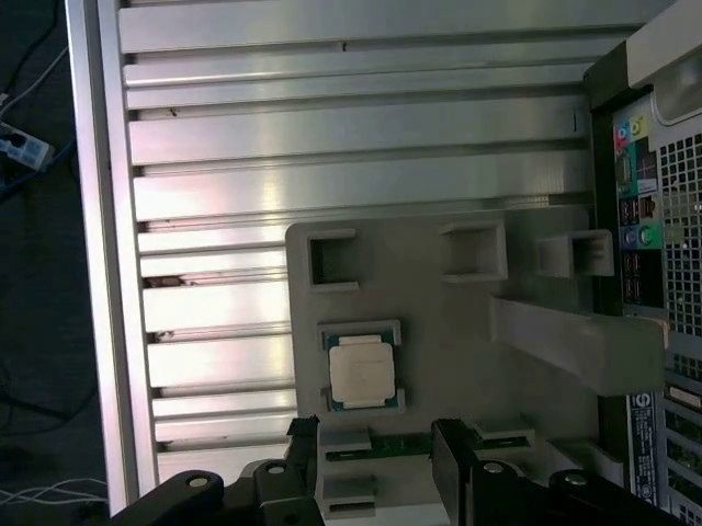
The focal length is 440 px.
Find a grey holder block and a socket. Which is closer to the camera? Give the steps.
Grey holder block: at (572, 254), depth ~ 27.0 cm
Socket: at (23, 148), depth ~ 105.6 cm
Depths: 27.0 < 105.6
Closer to the camera: grey holder block
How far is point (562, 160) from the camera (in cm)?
31.3
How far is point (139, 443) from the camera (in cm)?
30.8
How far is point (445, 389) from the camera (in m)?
0.31
